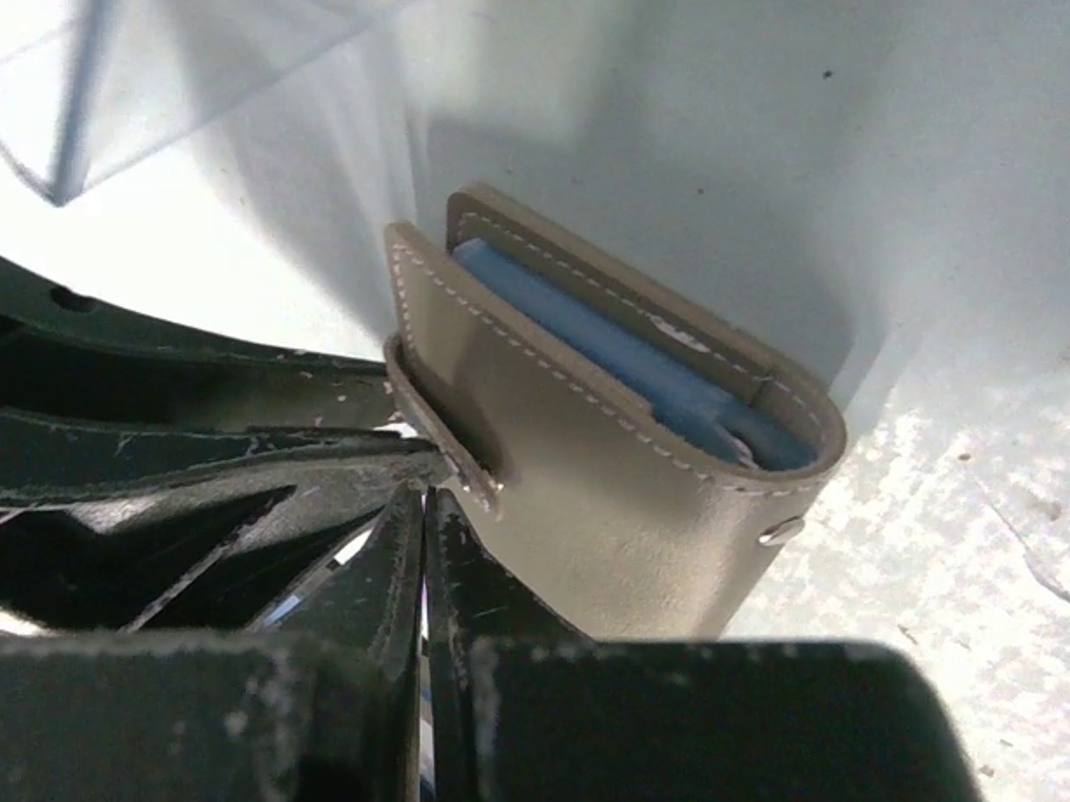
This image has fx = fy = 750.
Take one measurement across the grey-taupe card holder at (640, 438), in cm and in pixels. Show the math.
Real span ≈ 7.4 cm
Edges: (400, 326), (778, 549)
Span in the image = √((778 - 400)² + (549 - 326)²) = 439 px
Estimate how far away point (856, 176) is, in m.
0.077
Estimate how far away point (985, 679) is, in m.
0.109
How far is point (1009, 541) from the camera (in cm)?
9.2
